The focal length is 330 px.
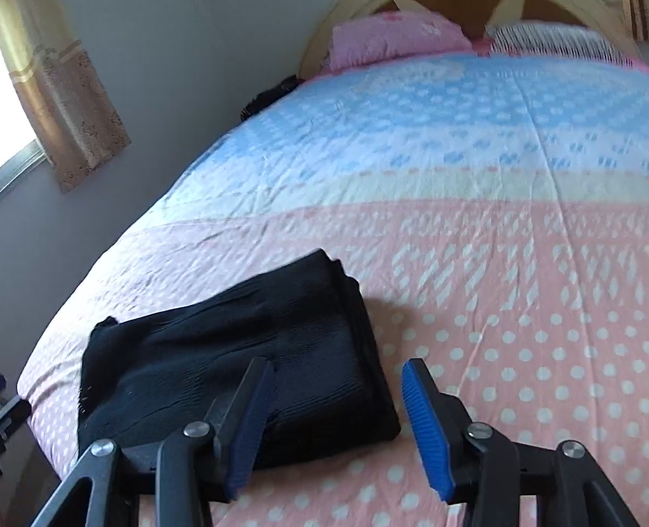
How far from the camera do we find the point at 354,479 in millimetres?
165

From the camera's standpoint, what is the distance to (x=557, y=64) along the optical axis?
731 mm

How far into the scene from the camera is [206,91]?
171.3 cm

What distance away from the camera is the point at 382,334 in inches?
9.50

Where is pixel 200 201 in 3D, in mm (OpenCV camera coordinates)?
(-226, -115, 567)

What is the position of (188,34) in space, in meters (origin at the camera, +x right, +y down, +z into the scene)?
(-0.820, -1.385, 1.513)

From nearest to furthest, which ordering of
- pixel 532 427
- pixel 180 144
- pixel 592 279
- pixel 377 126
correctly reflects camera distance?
pixel 532 427 < pixel 592 279 < pixel 377 126 < pixel 180 144

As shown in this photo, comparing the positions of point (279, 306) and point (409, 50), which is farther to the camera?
point (409, 50)

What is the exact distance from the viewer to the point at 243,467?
0.232 ft

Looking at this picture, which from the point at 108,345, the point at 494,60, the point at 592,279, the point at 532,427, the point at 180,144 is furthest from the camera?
the point at 180,144

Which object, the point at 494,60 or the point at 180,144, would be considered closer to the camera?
the point at 494,60

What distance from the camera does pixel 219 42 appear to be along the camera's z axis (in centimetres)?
172.5

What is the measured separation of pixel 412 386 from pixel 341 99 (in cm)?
88.3

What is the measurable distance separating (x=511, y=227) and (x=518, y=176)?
0.342ft

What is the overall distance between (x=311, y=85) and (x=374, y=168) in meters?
0.93

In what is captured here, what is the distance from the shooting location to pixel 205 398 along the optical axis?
209 millimetres

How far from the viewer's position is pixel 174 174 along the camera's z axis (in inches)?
61.20

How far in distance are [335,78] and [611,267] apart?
3.890ft

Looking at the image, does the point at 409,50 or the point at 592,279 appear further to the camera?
the point at 409,50

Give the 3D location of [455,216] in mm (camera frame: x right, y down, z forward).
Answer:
(133, -49, 316)

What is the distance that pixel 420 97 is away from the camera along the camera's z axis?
661mm

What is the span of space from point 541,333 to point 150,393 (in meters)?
0.30

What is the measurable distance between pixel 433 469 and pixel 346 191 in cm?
37.3
